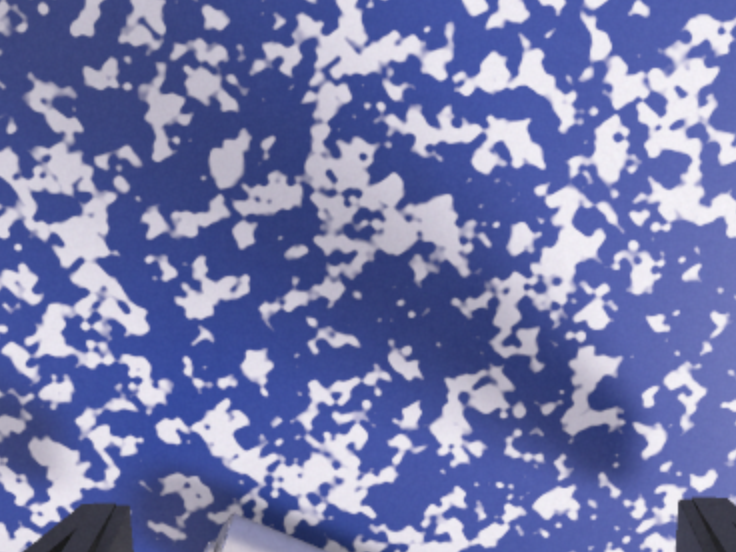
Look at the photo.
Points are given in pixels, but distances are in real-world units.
The distance separating the spot at pixel (x=627, y=69) and the spot at pixel (x=627, y=433) is roughly 5.1 centimetres.
The direct distance between the spot at pixel (x=33, y=3) and the spot at pixel (x=89, y=217) works out to 2.9 centimetres.
The spot at pixel (x=407, y=523) sits 16.4 centimetres from the camera.
The straight-line distance between the spot at pixel (x=333, y=497) and the spot at pixel (x=407, y=523) is 1.1 centimetres.
The spot at pixel (x=627, y=69) has a depth from the camera of 14.2 centimetres.
The distance between the lens and the spot at pixel (x=627, y=433) is 15.8 centimetres.
The spot at pixel (x=51, y=205) appears at a camera distance of 15.0 centimetres.
The z-distance from the camera to the spot at pixel (x=333, y=497) is 16.3 centimetres.
